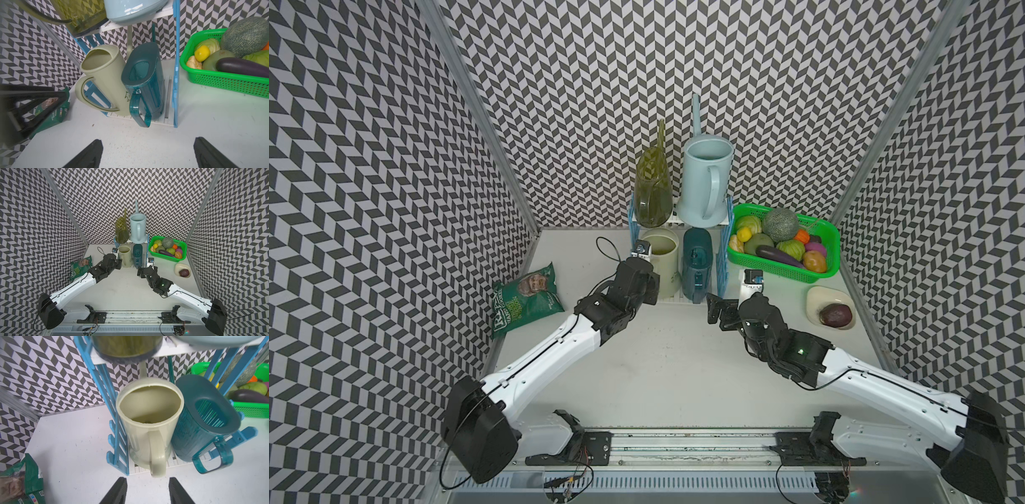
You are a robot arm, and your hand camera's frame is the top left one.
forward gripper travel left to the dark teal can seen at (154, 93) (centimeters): 15
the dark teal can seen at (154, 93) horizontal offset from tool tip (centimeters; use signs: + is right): +3
